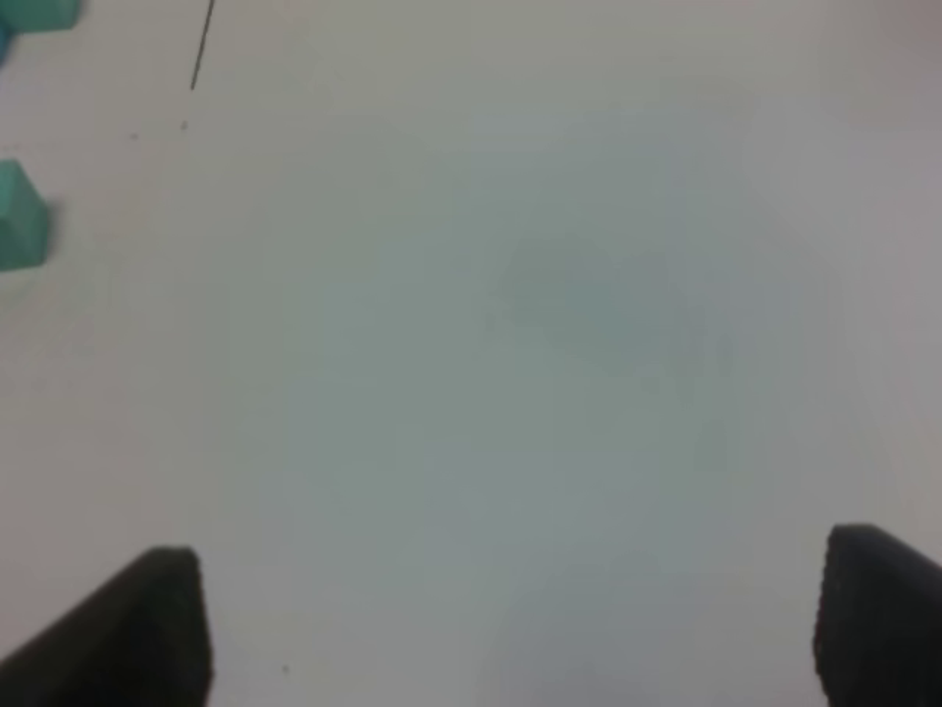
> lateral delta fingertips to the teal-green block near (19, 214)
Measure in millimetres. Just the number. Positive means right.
-223
